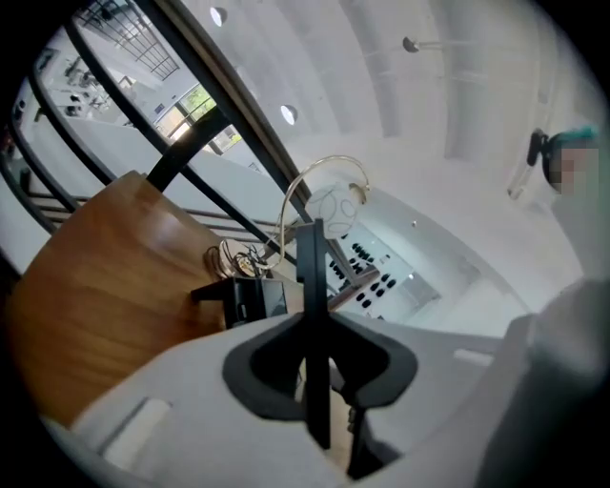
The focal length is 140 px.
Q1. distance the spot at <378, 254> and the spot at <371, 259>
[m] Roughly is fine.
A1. Approx. 0.3 m

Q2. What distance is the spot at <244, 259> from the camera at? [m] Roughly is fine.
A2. Approx. 0.3 m

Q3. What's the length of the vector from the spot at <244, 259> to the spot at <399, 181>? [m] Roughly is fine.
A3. Approx. 2.7 m

